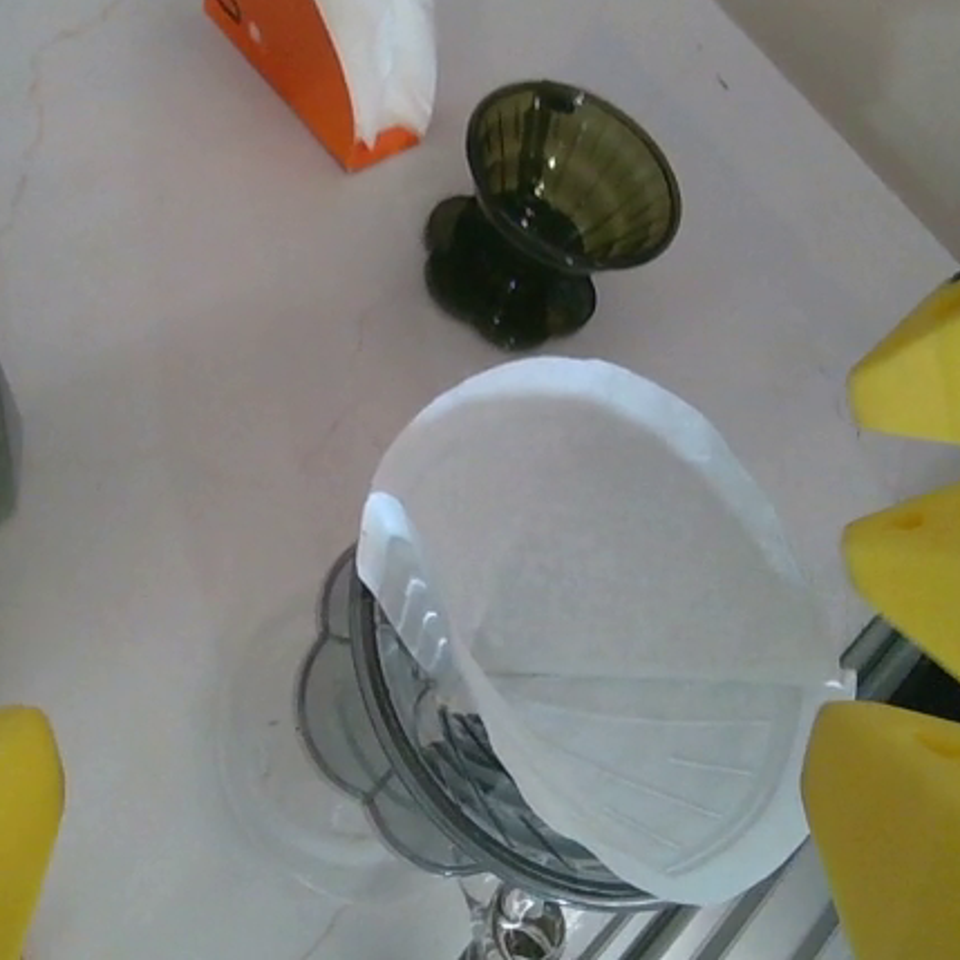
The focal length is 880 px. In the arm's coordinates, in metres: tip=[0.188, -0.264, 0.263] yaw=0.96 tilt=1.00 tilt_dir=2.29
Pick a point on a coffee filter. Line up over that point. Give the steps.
Coffee filter: pixel (596, 589)
Where the gripper would land: (189, 859)
Offset right in the image ≈ 0.071 m
Offset up in the image ≈ 0.050 m
Image right, in the arm's axes = (cos(yaw), sin(yaw)) = (cos(0.96), sin(0.96)) = (0.574, 0.819)
Image up, in the arm's axes = (-sin(yaw), cos(yaw)) = (-0.819, 0.574)
Move = offset right × image right + offset up × image up = 0.071 × (0.574, 0.819) + 0.050 × (-0.819, 0.574) = (0.000, 0.087) m
Goal = tip + move = (0.188, -0.264) + (0.000, 0.087) = (0.188, -0.177) m
Distance to move = √(0.000² + 0.087²) = 0.087 m
Lined up to begin with (within 0.02 m)? 0.087 ≥ 0.02, so no
